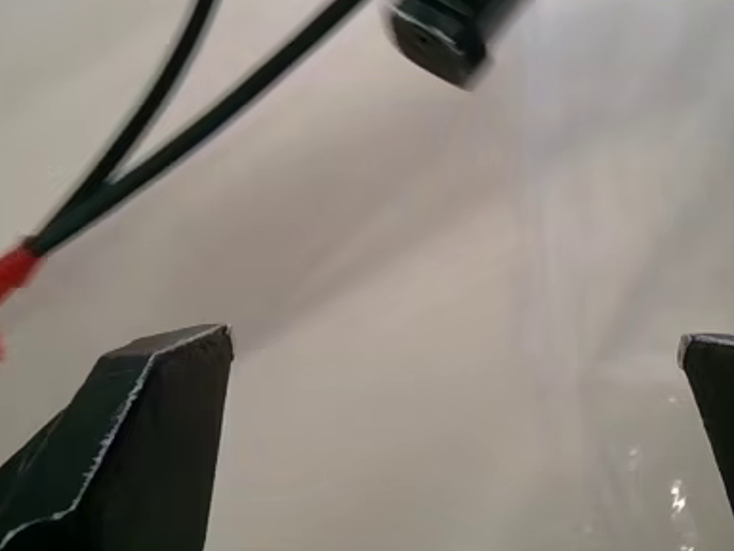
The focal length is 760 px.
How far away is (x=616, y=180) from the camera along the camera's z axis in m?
0.197

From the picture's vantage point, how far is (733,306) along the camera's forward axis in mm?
168

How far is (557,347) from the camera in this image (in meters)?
0.176

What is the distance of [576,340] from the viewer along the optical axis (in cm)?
17.5

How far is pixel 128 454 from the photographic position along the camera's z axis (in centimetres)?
6.6

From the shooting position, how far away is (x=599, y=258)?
0.611ft

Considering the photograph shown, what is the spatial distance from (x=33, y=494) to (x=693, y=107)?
0.637 ft

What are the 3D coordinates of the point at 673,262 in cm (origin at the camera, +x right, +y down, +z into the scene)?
(7.4, -0.3, 17.9)

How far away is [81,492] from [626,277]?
0.150m

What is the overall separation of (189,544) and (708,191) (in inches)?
6.26

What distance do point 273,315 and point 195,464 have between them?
0.116 meters

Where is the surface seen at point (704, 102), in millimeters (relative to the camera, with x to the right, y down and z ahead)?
(92, -47, 203)

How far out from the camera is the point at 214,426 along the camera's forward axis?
92 mm

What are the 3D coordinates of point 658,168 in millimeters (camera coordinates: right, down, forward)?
(77, -28, 195)

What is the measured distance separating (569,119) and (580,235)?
0.040 m

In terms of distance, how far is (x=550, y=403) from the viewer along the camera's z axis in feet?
0.550

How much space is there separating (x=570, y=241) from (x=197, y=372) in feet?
0.419

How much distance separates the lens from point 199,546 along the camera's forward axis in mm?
81
